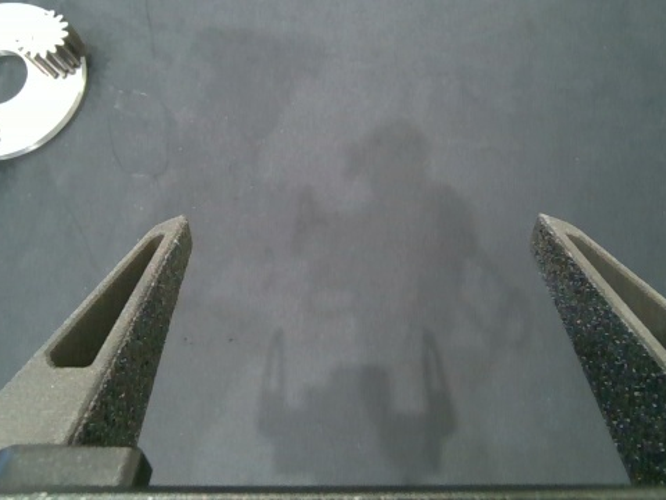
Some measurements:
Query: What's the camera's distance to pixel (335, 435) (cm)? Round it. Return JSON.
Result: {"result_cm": 30}
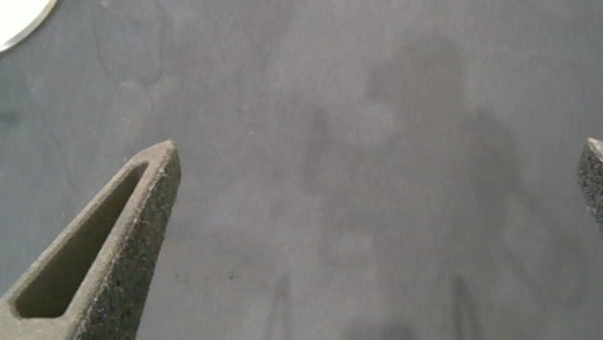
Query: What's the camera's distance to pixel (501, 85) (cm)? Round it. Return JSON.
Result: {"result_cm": 33}
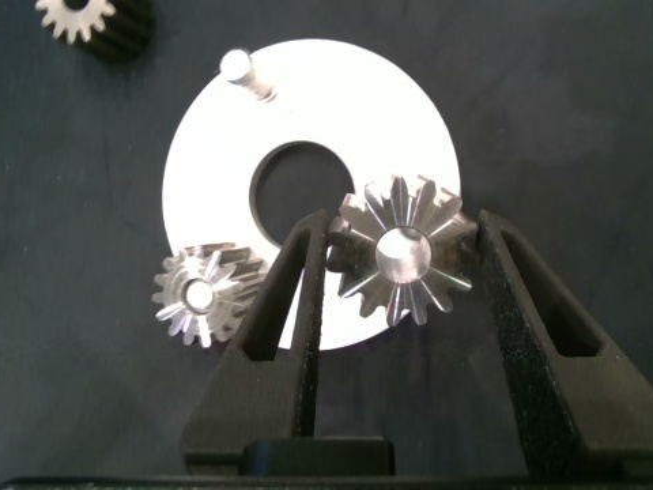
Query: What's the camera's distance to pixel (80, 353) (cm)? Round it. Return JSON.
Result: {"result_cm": 25}
